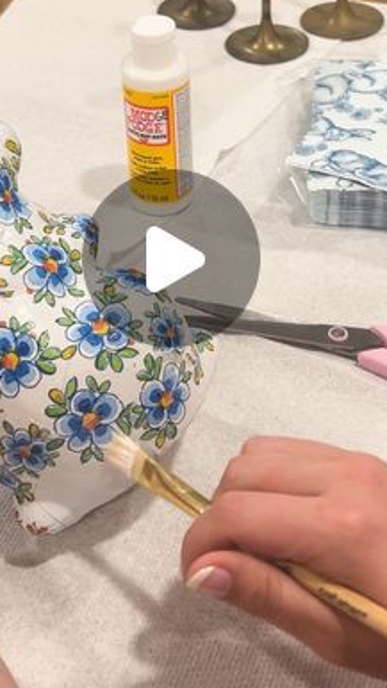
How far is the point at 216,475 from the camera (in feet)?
1.94

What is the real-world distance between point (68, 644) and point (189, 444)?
0.14 metres

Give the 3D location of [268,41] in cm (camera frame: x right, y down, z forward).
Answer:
(7, -28, 96)

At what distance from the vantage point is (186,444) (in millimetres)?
610

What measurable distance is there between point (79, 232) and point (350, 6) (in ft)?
1.78

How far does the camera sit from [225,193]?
798 mm

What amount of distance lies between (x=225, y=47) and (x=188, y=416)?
0.51m

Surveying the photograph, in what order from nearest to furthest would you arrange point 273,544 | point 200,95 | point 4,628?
point 273,544, point 4,628, point 200,95

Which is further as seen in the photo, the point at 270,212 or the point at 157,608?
the point at 270,212

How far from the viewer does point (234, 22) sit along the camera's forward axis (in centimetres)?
101

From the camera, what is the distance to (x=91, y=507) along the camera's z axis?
22.4 inches

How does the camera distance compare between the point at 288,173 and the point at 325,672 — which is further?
the point at 288,173

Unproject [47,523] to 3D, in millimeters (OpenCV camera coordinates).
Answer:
(-76, 93, 555)

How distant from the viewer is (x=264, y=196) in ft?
2.60

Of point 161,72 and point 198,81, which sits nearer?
point 161,72

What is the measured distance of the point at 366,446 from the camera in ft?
1.96

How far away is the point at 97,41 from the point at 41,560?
1.93 ft

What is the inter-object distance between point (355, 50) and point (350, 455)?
1.90 feet

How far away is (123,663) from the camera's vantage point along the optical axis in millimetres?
510

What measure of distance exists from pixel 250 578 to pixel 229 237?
0.35 m

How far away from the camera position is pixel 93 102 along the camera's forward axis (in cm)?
91

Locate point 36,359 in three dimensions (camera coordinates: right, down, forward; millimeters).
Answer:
(-78, 7, 522)

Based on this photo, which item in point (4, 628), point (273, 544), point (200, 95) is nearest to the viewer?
point (273, 544)
